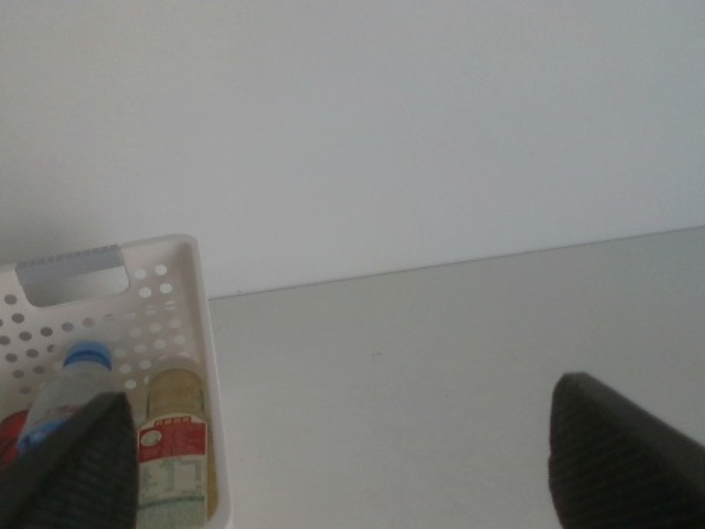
<question>I'm aiming for the yellow green-labelled bottle near x=176, y=437: left or right from here?</question>
<answer>Left.</answer>
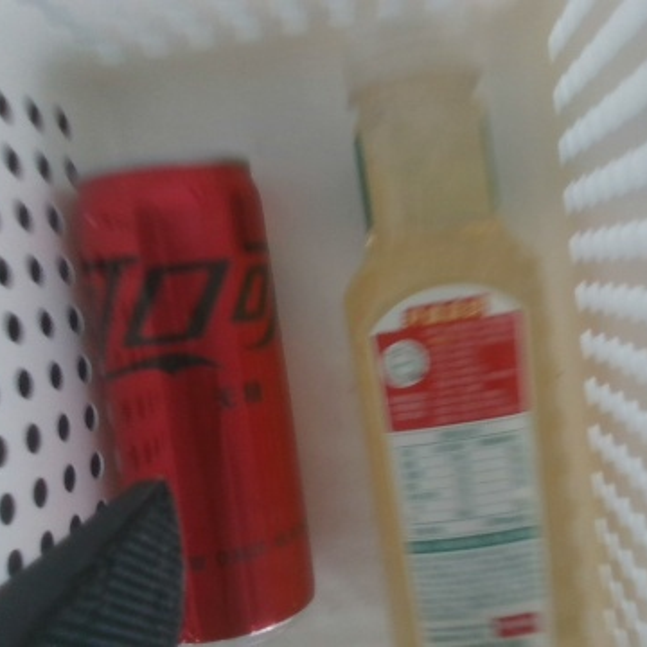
<question>I'm aiming for the slim red soda can near x=202, y=385: left or right from here?</question>
<answer>Left.</answer>
